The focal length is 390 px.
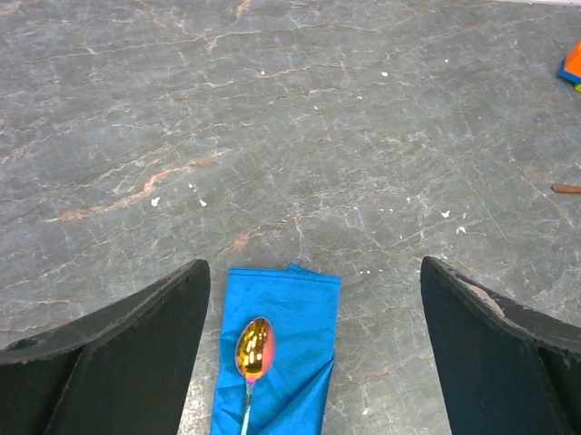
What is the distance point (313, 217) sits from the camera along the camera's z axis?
41.8 centimetres

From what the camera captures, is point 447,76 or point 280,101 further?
point 447,76

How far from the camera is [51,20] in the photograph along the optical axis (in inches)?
19.00

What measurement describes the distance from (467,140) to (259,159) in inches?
10.23

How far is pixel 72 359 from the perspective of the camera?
0.070 meters

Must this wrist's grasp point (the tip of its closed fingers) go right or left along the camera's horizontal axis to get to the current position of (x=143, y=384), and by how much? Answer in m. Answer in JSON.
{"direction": "left", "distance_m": 0.044}

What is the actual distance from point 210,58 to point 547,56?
0.482 m

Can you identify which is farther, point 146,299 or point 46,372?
point 146,299

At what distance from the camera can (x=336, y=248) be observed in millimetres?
408

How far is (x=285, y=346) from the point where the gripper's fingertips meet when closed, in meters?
0.228

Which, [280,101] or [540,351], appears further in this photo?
[280,101]

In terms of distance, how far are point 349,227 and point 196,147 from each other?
0.188 meters

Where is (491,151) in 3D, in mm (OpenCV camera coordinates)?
(252, -82, 473)

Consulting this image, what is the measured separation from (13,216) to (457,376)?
42.3cm

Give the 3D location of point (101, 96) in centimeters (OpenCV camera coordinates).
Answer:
(-20.9, -13.5, 45.0)

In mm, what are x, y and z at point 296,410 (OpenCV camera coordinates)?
(5, 163, 328)

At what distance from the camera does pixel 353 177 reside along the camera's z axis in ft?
1.448

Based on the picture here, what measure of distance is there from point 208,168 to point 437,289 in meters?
0.342

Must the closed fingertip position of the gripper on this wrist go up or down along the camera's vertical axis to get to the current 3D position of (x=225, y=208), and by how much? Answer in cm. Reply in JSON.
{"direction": "up", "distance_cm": 2.8}

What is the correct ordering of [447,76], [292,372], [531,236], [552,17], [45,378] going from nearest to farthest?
1. [45,378]
2. [292,372]
3. [531,236]
4. [447,76]
5. [552,17]

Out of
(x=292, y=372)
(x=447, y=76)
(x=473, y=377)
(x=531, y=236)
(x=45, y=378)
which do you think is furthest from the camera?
(x=447, y=76)

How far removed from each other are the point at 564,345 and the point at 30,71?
1.791 ft

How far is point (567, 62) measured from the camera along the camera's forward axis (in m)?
0.512

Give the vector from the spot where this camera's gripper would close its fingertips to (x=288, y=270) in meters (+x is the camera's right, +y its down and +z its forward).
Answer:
(-0.010, 0.033, 0.234)

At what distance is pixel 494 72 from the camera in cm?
52.5

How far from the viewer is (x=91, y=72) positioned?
46.1 centimetres

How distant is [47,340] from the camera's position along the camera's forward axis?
0.082m
